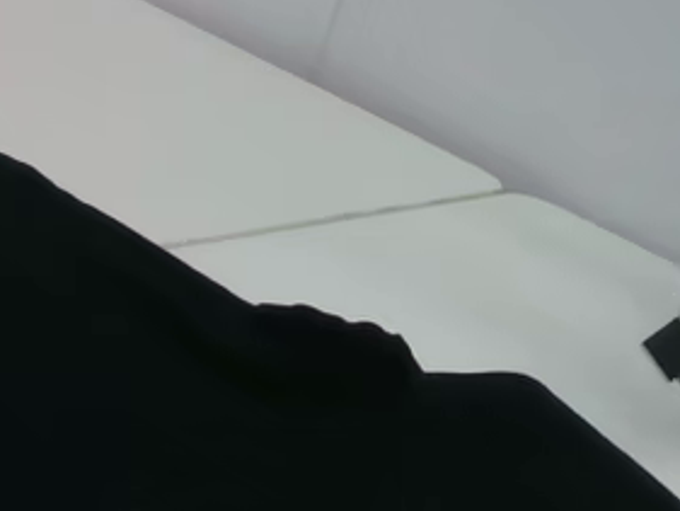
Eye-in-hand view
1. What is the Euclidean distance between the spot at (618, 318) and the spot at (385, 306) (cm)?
about 15.1 cm
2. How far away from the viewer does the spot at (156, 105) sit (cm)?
about 81.0 cm
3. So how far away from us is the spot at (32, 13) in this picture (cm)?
about 90.1 cm
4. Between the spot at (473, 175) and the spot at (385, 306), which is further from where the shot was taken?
the spot at (473, 175)
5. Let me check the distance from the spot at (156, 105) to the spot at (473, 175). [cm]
about 20.6 cm
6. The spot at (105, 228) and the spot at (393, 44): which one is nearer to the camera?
the spot at (105, 228)
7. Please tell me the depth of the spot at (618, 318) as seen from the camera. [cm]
about 74.1 cm
